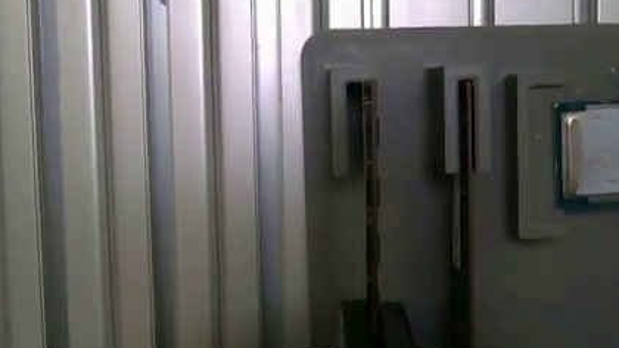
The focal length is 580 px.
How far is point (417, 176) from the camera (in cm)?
20.7
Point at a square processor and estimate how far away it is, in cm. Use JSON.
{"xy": [604, 162], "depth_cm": 19.8}
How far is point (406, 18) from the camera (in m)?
0.21
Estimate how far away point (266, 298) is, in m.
0.22
